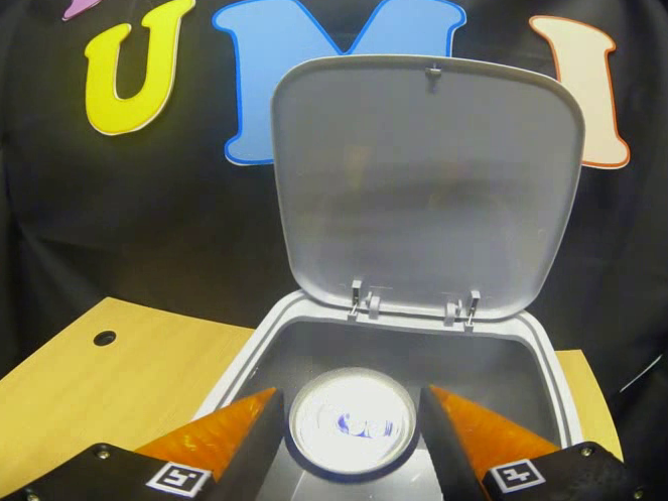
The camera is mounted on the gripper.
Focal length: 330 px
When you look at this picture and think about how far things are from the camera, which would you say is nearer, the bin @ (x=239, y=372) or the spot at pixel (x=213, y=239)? the bin @ (x=239, y=372)
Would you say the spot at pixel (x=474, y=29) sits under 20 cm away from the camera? no
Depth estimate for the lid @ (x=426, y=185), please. 17.6 cm
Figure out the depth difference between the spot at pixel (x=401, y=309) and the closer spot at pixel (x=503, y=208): 5.8 cm
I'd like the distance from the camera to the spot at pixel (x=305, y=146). 17.6 cm
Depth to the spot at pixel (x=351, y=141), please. 17.0 cm
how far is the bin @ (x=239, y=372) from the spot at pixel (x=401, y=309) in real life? 12.4 cm
